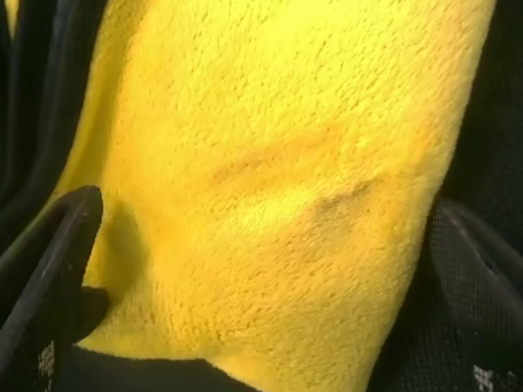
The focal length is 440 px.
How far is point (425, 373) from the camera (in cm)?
13.1
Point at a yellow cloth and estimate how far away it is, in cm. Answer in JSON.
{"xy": [282, 83], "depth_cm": 11.8}
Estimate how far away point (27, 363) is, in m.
0.08
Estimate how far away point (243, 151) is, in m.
0.12
